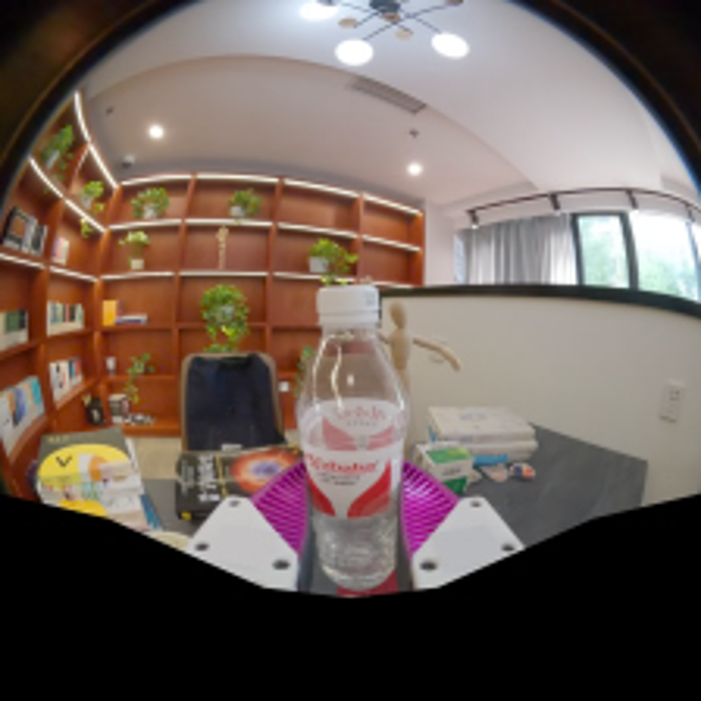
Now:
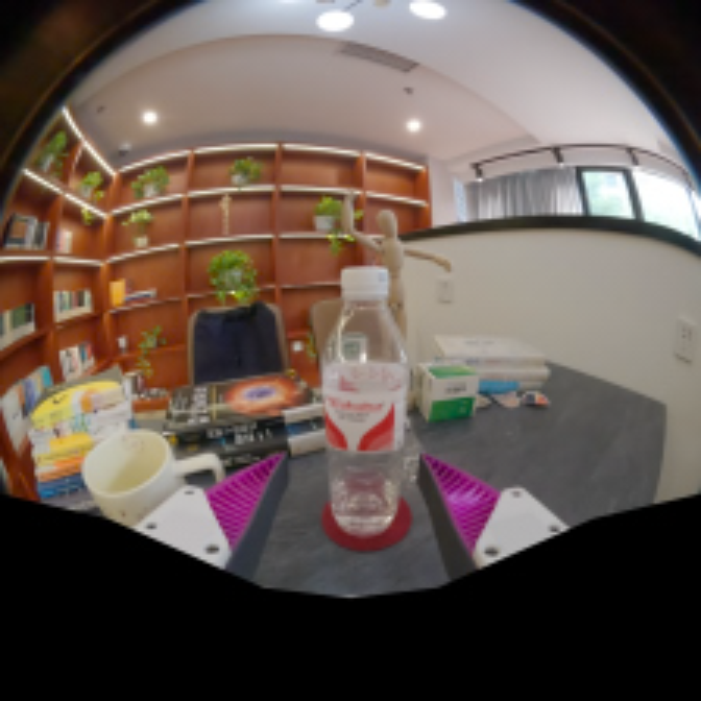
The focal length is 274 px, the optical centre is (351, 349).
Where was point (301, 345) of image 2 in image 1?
[288, 386]
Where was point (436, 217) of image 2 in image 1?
[429, 264]
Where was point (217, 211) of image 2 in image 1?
[214, 242]
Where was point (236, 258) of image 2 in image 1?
[229, 294]
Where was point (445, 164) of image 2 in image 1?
[441, 209]
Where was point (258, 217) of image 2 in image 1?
[253, 253]
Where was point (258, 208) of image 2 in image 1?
[254, 243]
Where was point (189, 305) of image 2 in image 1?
[179, 335]
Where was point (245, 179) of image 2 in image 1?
[244, 213]
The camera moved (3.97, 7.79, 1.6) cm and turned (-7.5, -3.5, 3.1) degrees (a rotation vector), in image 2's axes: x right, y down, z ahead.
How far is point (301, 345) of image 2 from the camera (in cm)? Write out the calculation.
Match in image 1: (288, 386)
Lens distortion: small
With the camera's turn undone = (288, 386) rotated by (7.5, 3.5, -3.1) degrees = (307, 353)
Disparity in y = 353 - 345 = 8 px, too small to triangulate
Depth by eye: about 245.2 cm
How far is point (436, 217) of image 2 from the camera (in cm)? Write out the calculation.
Match in image 1: (429, 264)
Lens distortion: too large to triangulate
Depth by eye: about 259.6 cm
